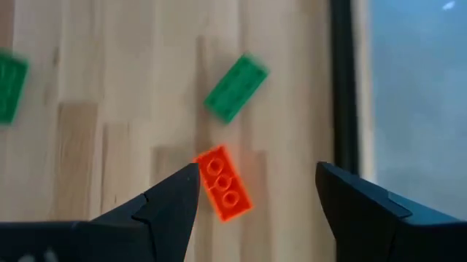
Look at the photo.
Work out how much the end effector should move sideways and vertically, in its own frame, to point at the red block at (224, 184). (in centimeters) 2.3cm to the left / 6.3cm down
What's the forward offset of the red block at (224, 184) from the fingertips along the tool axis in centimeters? 8.6cm
